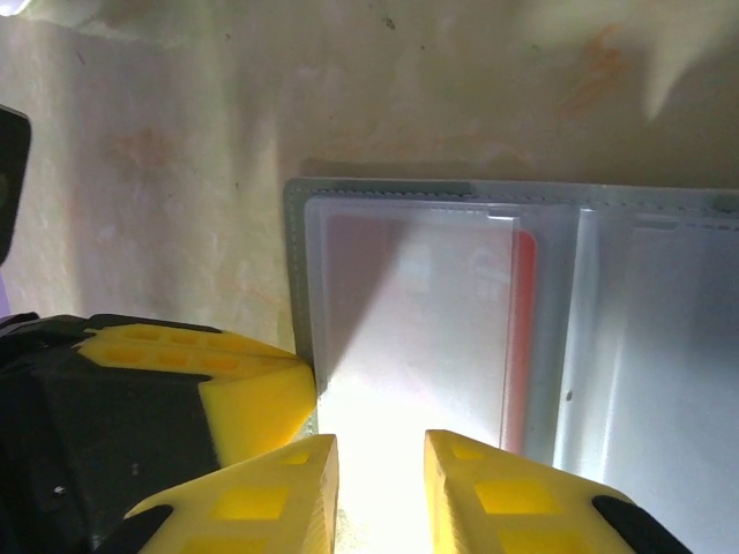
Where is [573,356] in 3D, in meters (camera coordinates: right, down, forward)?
(0.038, 0.015, 0.085)

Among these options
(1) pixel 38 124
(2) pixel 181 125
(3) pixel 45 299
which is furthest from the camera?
(3) pixel 45 299

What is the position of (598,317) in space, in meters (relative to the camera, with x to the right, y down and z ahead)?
(0.041, 0.007, 0.081)

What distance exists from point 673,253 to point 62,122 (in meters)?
0.301

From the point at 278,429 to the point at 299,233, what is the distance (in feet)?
0.194

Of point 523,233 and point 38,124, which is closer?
point 523,233

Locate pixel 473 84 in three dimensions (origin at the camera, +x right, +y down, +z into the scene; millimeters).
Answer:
(22, -41, 96)

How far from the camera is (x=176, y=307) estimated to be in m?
0.210

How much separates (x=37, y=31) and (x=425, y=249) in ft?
0.912

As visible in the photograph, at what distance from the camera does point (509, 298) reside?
0.090m

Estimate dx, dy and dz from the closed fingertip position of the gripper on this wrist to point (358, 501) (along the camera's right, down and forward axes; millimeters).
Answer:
(-6, 33, 47)

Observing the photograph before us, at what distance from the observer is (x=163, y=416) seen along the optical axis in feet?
0.345

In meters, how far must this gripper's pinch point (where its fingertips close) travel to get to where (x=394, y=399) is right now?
0.025

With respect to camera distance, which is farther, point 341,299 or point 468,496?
point 341,299

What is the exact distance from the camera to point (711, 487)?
2.96 inches

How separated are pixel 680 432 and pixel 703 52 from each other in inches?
2.47

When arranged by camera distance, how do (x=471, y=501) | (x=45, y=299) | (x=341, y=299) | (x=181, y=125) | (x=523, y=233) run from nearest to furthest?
(x=471, y=501)
(x=523, y=233)
(x=341, y=299)
(x=181, y=125)
(x=45, y=299)

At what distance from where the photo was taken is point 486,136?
97mm

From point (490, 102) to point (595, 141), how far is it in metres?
0.023

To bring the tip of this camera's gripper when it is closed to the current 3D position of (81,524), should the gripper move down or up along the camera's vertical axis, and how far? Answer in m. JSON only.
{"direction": "down", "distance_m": 0.023}

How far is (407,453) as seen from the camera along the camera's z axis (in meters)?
0.119

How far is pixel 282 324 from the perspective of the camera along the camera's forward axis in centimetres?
15.9

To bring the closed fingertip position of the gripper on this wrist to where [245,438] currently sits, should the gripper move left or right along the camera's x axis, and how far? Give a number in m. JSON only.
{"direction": "left", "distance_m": 0.034}

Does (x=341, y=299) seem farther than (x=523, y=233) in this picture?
Yes

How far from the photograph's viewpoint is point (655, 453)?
0.080 metres

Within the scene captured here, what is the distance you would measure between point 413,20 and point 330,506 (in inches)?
4.09

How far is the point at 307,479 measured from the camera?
71mm
